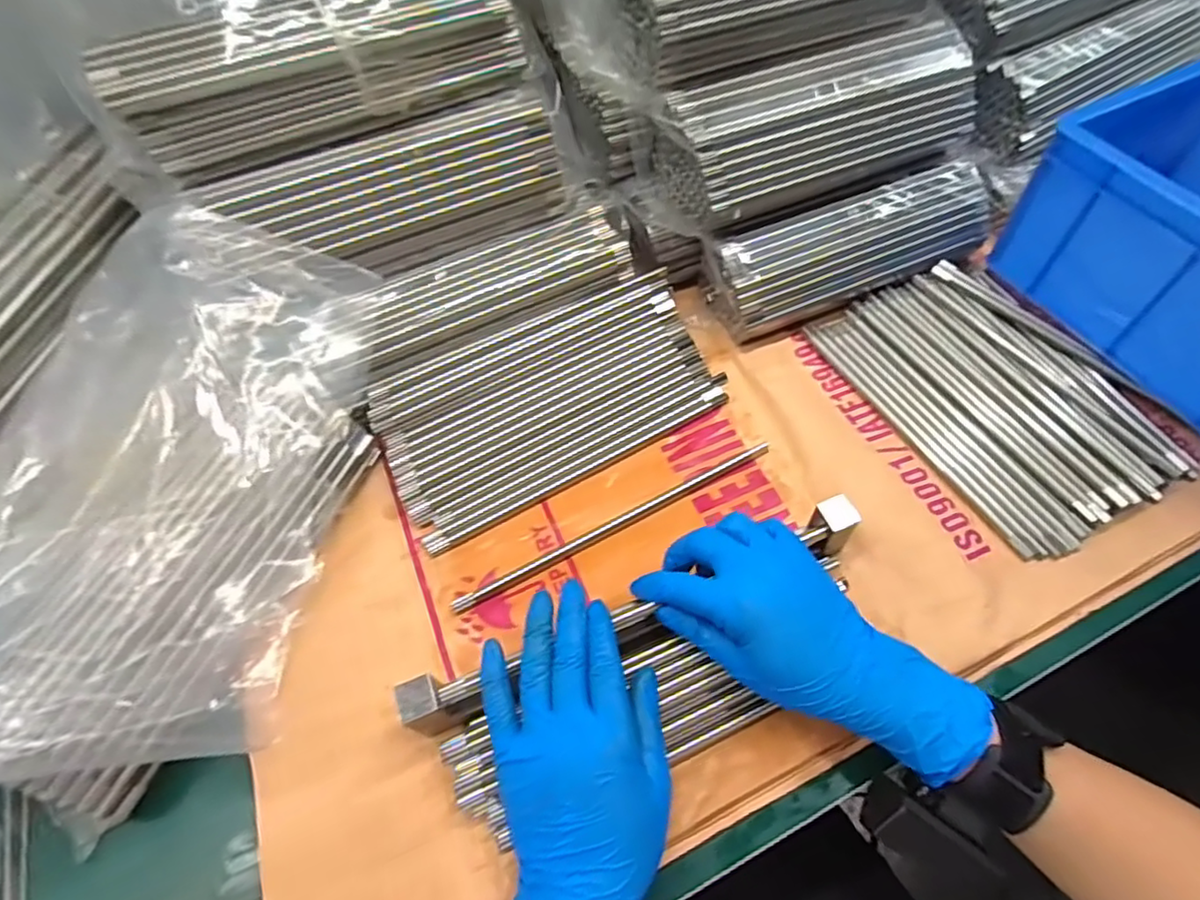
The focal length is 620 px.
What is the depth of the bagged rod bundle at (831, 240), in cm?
50.0
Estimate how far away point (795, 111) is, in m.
0.431
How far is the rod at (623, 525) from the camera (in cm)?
42.1
